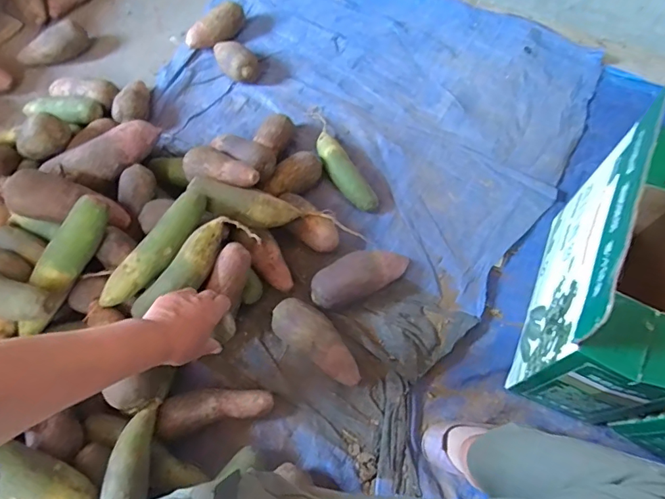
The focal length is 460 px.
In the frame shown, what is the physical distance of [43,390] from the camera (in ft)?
1.12

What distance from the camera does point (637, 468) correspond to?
13.54 inches

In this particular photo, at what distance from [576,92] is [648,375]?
2.186 ft

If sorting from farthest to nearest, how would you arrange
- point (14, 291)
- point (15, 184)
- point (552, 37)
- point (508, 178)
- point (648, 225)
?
point (552, 37) → point (508, 178) → point (648, 225) → point (15, 184) → point (14, 291)

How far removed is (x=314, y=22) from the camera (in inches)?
42.50

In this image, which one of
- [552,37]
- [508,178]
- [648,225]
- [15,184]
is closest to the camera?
[15,184]

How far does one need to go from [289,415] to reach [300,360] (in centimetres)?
8.7

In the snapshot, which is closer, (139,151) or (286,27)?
(139,151)

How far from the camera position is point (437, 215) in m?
0.87

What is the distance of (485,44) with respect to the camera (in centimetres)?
100.4

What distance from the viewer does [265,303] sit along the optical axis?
2.637ft

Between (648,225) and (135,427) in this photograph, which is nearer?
(135,427)

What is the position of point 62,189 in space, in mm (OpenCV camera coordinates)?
(-419, -93, 713)

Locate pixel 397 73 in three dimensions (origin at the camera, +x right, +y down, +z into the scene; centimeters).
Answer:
(14.3, -38.5, 100.8)

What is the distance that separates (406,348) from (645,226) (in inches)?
17.48

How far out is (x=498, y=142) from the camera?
0.92 meters

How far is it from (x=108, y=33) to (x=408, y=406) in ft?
3.54

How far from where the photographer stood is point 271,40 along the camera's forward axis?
107.2cm

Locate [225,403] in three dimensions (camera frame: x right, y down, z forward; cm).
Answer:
(-16.5, 23.6, 70.6)

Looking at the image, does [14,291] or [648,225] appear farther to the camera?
[648,225]

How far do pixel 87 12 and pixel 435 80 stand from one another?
87.1 centimetres

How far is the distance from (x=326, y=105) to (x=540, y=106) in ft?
1.44

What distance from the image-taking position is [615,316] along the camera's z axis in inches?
20.42
